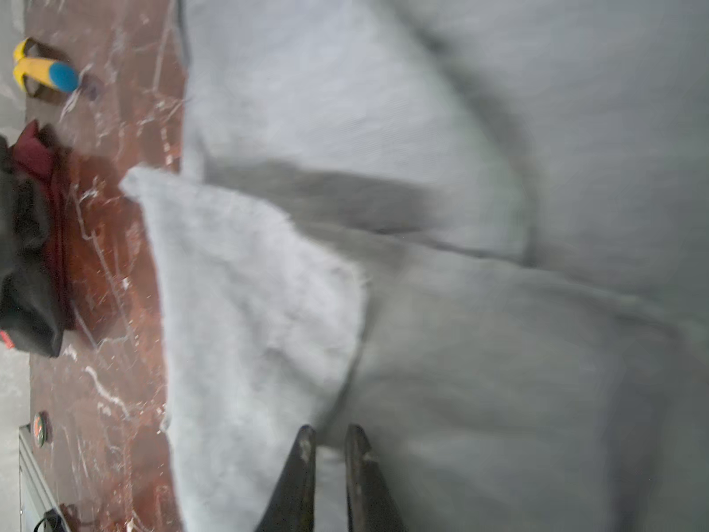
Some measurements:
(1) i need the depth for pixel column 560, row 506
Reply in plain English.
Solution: 7.0 cm.
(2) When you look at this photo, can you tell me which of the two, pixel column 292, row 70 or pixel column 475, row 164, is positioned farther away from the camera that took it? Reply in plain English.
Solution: Pixel column 292, row 70 is the more distant one.
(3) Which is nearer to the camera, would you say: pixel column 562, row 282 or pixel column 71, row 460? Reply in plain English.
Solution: Going with pixel column 562, row 282.
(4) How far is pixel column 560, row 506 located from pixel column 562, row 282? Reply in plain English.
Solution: That's roughly 4.7 cm.
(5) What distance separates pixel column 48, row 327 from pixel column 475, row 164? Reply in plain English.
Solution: Around 45.7 cm.
